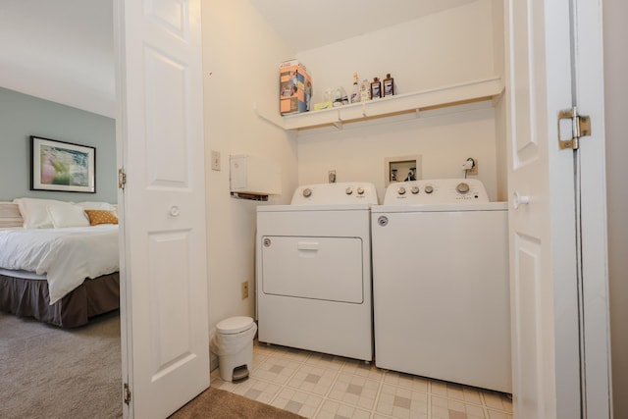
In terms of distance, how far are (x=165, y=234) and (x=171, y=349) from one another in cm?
50

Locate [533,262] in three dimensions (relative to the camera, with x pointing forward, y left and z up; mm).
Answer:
(693, -569, -137)

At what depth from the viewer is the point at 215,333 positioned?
4.79 ft

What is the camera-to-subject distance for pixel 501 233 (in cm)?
122

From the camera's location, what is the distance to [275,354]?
1.64 m

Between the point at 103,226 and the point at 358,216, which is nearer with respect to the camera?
the point at 358,216

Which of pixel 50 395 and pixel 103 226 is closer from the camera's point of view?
pixel 50 395

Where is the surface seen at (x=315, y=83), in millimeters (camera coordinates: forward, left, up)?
(2398, -13, 1126)

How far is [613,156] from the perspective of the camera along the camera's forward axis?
551 mm

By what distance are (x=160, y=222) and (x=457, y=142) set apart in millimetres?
1940

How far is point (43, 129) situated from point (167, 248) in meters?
4.32

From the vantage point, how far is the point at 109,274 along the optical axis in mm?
2322

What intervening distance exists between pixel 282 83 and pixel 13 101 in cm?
392

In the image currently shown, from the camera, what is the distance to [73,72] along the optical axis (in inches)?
124

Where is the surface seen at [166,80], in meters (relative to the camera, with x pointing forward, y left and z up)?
(1.16, 0.64, 0.56)

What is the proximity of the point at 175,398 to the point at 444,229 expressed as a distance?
144cm

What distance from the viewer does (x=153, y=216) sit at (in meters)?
1.09

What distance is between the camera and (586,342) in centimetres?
53

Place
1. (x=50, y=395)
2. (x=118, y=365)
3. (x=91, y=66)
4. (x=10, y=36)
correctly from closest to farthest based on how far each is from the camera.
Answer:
(x=50, y=395) → (x=118, y=365) → (x=10, y=36) → (x=91, y=66)

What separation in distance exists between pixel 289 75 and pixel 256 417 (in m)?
2.18

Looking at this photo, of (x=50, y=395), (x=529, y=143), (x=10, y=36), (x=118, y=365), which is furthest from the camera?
(x=10, y=36)

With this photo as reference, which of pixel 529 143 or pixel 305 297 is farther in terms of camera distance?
pixel 305 297

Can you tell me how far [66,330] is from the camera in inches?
81.0
